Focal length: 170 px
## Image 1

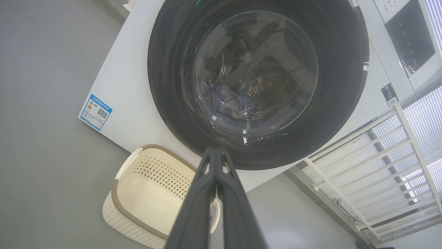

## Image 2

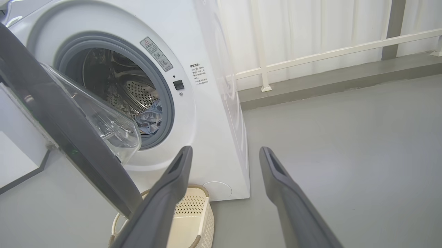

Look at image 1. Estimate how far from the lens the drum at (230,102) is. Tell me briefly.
The scene depth at the drum at (230,102) is 51.6 cm.
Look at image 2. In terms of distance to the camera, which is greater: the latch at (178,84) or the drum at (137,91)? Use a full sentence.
Comparing the drum at (137,91) and the latch at (178,84), the more distant object is the drum.
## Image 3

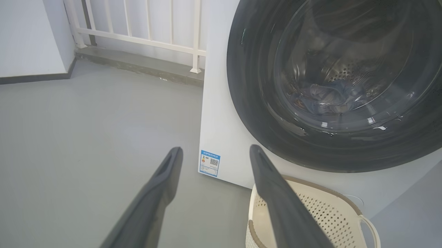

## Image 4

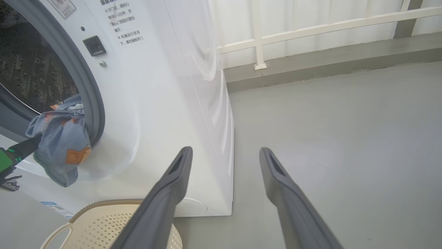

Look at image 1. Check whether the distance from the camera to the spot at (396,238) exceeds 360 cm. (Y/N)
N
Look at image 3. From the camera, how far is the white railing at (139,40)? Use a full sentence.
The estimated depth of the white railing at (139,40) from the camera is 123.3 cm.
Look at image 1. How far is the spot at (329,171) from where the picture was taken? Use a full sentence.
Relative to the camera, the spot at (329,171) sits at a depth of 171.3 cm.
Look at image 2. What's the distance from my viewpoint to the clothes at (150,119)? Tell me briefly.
The clothes at (150,119) sit 60.6 cm from the camera.
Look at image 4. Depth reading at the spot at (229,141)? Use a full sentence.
The range from the camera to the spot at (229,141) is 56.4 cm.
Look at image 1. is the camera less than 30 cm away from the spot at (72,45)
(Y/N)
N
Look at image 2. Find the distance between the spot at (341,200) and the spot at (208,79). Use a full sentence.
Between the spot at (341,200) and the spot at (208,79), the distance is 57.0 cm.
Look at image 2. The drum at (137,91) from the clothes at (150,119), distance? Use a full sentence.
A string stretched from the drum at (137,91) to the clothes at (150,119) would measure 32.7 cm.
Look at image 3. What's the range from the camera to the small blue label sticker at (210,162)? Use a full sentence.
The range from the camera to the small blue label sticker at (210,162) is 57.5 cm.
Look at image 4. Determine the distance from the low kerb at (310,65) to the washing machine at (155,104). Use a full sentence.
The 3D distance between the low kerb at (310,65) and the washing machine at (155,104) comes to 100.6 cm.
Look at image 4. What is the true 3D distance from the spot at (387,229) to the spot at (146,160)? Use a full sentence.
A straight line from the spot at (387,229) to the spot at (146,160) would be 56.6 cm long.
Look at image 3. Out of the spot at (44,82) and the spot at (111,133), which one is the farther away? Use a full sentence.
Of the spot at (44,82) and the spot at (111,133), the camera is farther from the spot at (44,82).
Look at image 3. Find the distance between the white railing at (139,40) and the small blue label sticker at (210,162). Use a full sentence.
The distance separating the white railing at (139,40) and the small blue label sticker at (210,162) is roughly 119.0 cm.
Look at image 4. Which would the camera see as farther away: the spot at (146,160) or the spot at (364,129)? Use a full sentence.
Of the pair the spot at (146,160) and the spot at (364,129), the one farther out is the spot at (364,129).
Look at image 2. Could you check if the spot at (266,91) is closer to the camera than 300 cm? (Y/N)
Y
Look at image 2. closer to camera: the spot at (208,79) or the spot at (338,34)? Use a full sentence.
The spot at (208,79) and the spot at (338,34) differ in depth, and the closer of them is the spot at (208,79).
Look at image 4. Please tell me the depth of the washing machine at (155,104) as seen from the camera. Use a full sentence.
The image puts the washing machine at (155,104) at a depth of 24.2 cm.
